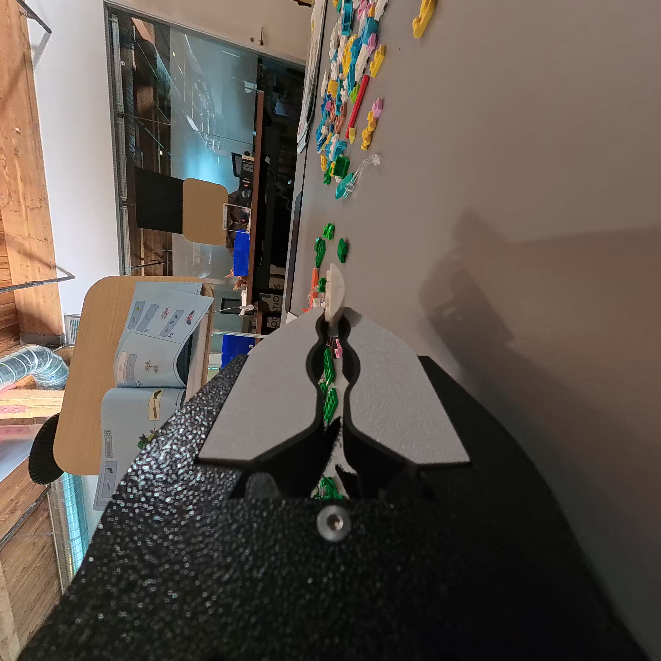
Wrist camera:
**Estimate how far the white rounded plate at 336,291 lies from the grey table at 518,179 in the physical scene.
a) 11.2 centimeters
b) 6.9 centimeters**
b)

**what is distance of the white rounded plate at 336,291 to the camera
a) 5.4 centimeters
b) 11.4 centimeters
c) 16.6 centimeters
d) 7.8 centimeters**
b)

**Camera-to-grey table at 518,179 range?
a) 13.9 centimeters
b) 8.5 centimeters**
b)

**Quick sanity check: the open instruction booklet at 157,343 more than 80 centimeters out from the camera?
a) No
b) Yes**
a)

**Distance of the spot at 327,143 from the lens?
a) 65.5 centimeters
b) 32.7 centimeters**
b)

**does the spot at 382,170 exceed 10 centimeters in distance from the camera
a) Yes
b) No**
a)

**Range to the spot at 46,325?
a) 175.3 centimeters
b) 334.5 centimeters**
b)

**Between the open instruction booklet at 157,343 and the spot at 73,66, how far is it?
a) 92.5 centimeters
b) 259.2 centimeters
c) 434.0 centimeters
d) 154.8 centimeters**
c)

